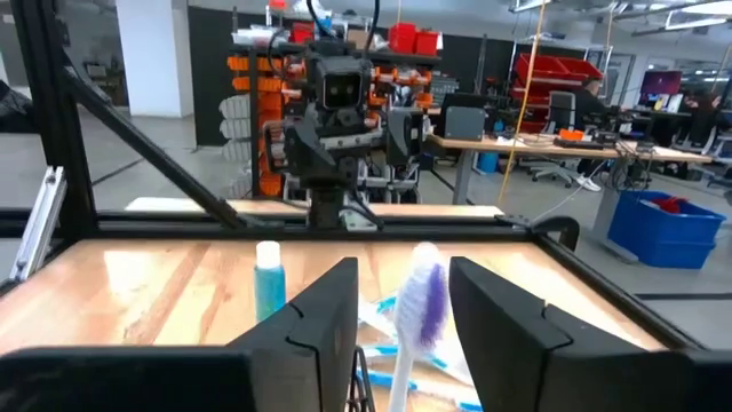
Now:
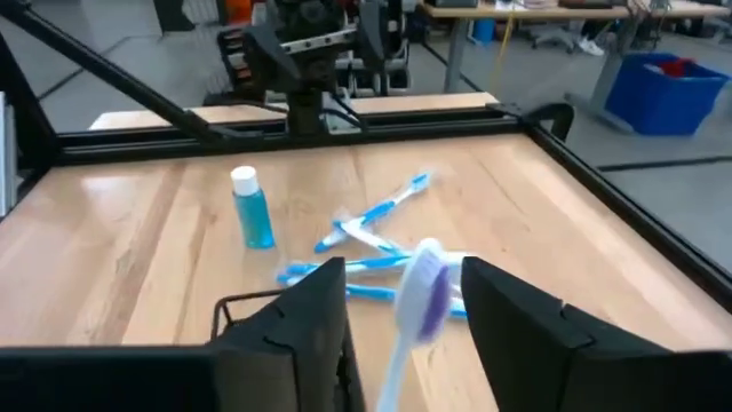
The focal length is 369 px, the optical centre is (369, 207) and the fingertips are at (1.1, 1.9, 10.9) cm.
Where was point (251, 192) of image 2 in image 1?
[272, 266]
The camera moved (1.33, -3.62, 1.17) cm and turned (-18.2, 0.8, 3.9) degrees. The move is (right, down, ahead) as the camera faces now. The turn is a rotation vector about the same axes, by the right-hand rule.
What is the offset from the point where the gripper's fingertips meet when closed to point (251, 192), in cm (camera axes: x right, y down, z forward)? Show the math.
In image 1: (272, 266)
Lens distortion: small
Corrected for the turn = (272, 266) rotated by (18.2, -0.8, -3.9) degrees = (267, 155)
Shift in y = 155 - 192 = -37 px
Pixels from centre = 155 - 207 = -52 px
Depth = (focal length * move down - pixels from centre * move ahead) / shift = (369 * (-3.62) - (-52) * 1.17) / (-37) = (-1335.78 - (-60.84)) / (-37) = -1274.94 / (-37) = 34.5 cm
Right of the camera = (x - centre x) * depth / focal length = (251 - 369) * 34.5 / 369 = -11.0 cm
Down from the camera = (y - centre y) * depth / focal length = (192 - 207) * 34.5 / 369 = -1.4 cm
From the fingertips = (right, down, depth) - fingertips = (-11.0, -1.4, 34.5) - (1.1, 1.9, 10.9) = (-12.1, -3.3, 23.6) cm
Between the fingers? no
